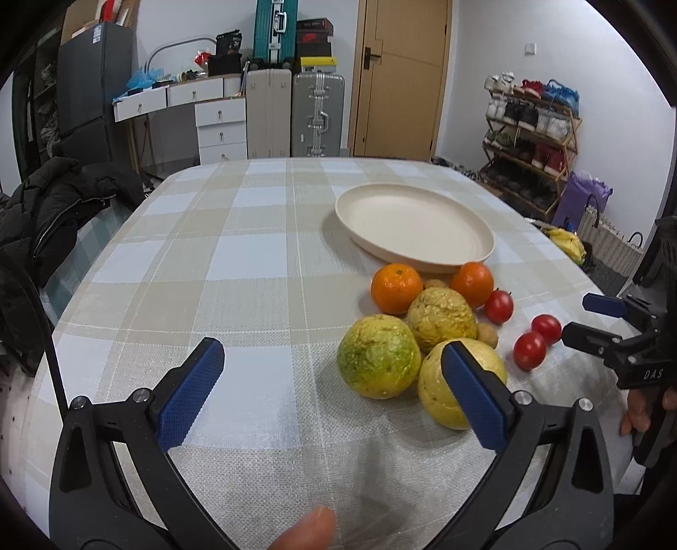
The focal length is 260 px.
1. Which sits further from the lens, the wrinkled yellow-green fruit located at column 443, row 314 or the pale yellow round fruit located at column 441, row 393?
A: the wrinkled yellow-green fruit
B: the pale yellow round fruit
A
2. Which sits further from the lens, the point at column 493, row 76 or the point at column 131, row 371?
A: the point at column 493, row 76
B: the point at column 131, row 371
A
3. Which sits further from the lens, the point at column 324, row 128 or the point at column 199, row 257?
A: the point at column 199, row 257
B: the point at column 324, row 128
B
4. Which sits further from the lens, the point at column 218, row 392 or the point at column 442, row 126?
A: the point at column 442, row 126
B: the point at column 218, row 392
A
5. What distance separates the wrinkled yellow-green fruit located at column 443, row 314 from the pale yellow round fruit located at column 441, row 393?
A: 69 mm
B: 16 mm
C: 34 mm
D: 141 mm
A
6. In this picture, how far from the camera is the point at column 272, row 142?
A: 1935 mm
B: 4964 mm
C: 3100 mm
A
7. Measure how far the point at column 218, row 392 and the point at column 131, row 371 are from each other.
A: 91 mm
B: 48 mm
A
8. The point at column 199, row 257 and the point at column 272, row 142: distance?
A: 1943 mm
B: 3659 mm
A
